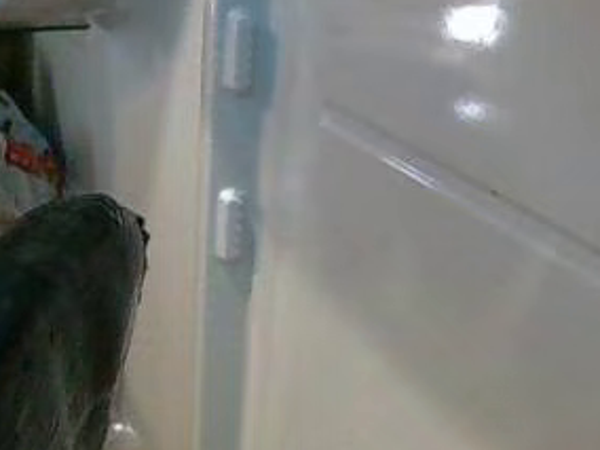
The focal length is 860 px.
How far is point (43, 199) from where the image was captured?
0.578 metres

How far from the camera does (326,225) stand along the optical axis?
337 millimetres

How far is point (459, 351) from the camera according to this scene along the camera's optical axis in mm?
276

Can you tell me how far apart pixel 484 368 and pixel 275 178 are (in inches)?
5.42

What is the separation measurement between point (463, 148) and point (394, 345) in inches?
3.36

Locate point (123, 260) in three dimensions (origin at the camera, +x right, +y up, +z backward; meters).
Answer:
(-0.019, -0.004, -0.095)

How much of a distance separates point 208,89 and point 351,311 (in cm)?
12.1

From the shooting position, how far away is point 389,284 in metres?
0.306

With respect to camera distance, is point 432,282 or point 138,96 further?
point 138,96

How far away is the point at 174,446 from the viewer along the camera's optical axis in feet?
1.715

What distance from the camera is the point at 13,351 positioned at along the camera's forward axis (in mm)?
66

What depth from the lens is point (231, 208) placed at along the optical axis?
1.267 ft

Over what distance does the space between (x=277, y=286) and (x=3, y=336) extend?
0.315 metres

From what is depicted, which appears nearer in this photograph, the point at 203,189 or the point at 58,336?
the point at 58,336

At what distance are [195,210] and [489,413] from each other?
0.735ft

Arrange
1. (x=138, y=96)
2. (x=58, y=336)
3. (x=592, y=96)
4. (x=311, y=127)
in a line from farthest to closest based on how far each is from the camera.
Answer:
1. (x=138, y=96)
2. (x=311, y=127)
3. (x=592, y=96)
4. (x=58, y=336)

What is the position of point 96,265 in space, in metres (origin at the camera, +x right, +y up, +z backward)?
(-0.020, -0.004, -0.085)

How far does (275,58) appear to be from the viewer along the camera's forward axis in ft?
1.148

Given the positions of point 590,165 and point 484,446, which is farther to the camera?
point 484,446

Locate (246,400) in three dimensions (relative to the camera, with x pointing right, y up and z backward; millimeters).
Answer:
(-26, -85, -427)

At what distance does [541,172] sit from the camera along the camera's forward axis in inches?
9.10

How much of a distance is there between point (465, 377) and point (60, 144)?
0.427 metres

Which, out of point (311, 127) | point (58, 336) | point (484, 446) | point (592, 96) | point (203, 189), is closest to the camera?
point (58, 336)
